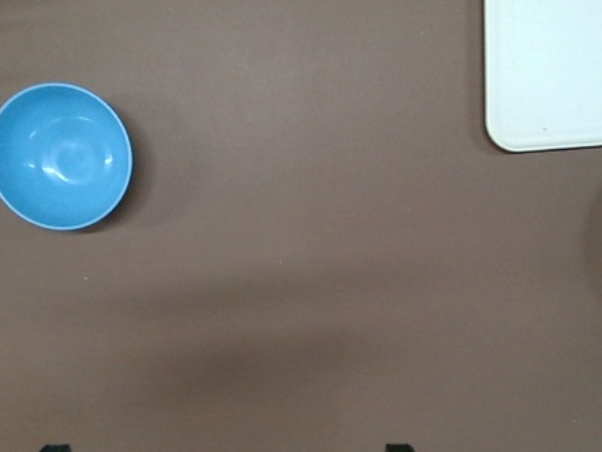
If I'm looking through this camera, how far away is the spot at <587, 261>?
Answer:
around 59.4 centimetres
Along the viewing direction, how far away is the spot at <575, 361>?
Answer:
around 60.6 centimetres
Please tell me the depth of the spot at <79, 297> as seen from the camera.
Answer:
around 54.3 centimetres
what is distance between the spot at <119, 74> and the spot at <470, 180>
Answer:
around 37.7 centimetres
